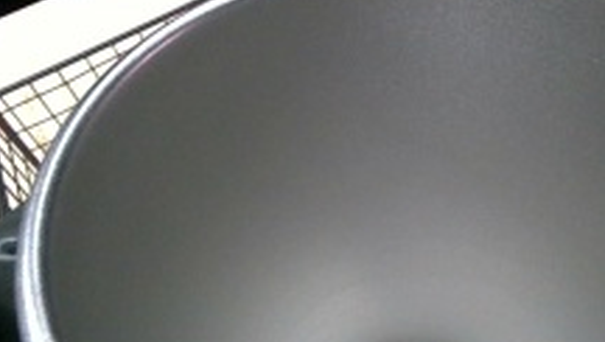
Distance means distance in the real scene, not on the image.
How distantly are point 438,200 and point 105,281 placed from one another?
0.171ft

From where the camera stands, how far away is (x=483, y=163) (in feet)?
0.303

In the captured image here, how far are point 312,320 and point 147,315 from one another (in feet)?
0.112

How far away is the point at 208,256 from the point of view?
0.280 feet

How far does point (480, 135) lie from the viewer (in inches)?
3.55

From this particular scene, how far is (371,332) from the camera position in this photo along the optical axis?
10.9cm

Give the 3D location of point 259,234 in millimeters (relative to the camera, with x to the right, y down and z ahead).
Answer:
(-6, 9, 92)

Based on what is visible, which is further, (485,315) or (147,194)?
(485,315)

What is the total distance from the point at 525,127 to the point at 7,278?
68mm

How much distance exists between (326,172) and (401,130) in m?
0.013

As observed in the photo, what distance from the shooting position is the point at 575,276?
0.091m

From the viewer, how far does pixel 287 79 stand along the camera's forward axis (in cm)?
8.5

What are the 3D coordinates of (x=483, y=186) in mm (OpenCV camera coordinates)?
(28, 2, 94)

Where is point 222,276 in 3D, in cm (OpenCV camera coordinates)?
(-1.1, 1.4, 8.8)

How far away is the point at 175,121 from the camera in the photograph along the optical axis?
0.077 m

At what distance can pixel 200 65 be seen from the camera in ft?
0.252

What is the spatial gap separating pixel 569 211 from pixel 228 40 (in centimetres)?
5.5

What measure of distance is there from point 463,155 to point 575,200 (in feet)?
0.057

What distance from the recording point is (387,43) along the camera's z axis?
0.085 meters
